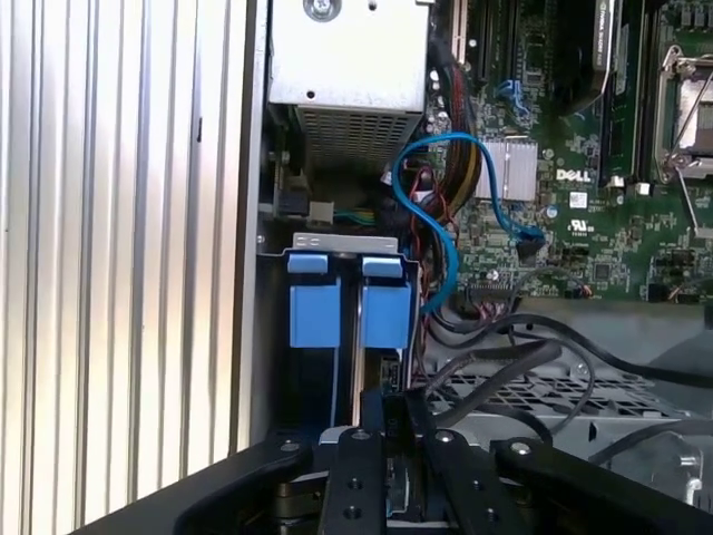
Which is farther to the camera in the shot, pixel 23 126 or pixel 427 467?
pixel 23 126

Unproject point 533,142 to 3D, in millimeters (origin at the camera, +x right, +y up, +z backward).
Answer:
(130, 96, -321)

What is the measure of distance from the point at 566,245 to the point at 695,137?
12.9 centimetres

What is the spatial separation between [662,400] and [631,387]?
0.085 feet

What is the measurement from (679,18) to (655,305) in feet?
0.715

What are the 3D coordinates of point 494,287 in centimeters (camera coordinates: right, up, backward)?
(10.3, -1.0, -32.7)

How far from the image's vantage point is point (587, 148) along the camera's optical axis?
0.327 meters

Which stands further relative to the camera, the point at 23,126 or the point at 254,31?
the point at 23,126

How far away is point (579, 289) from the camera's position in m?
0.324

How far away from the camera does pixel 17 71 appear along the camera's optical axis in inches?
12.47

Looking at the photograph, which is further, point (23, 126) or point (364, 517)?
point (23, 126)

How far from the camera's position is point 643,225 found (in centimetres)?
33.4

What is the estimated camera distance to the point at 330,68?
0.174 meters

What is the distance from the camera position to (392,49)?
0.175 m

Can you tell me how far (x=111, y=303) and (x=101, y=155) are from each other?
110 mm

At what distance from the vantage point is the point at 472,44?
1.014 feet

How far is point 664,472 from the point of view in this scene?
0.695ft
